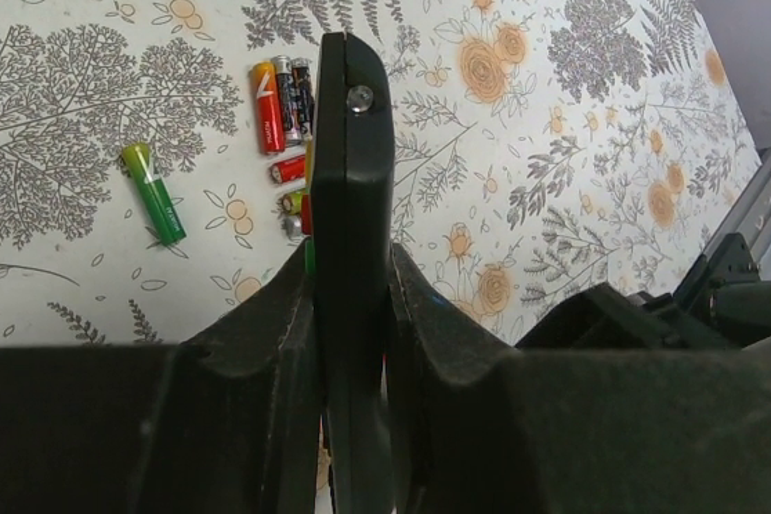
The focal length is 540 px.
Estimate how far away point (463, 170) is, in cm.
33.0
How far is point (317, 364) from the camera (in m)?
0.10
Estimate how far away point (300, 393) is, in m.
0.07
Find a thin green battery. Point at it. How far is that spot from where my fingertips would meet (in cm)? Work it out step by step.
Where the fingertips would meet: at (355, 253), depth ≈ 14.9 cm
Thin green battery: at (137, 155), depth ≈ 21.6 cm
Ahead = object depth − fingertip depth = 21.6 − 14.9 = 6.7 cm
Right of the fingertips ≈ -8.8 cm
Down from the fingertips ≈ -3.1 cm
Straight-line distance = √(ahead² + right² + down²) = √(6.7² + (-8.8)² + (-3.1)²) = 11.5 cm
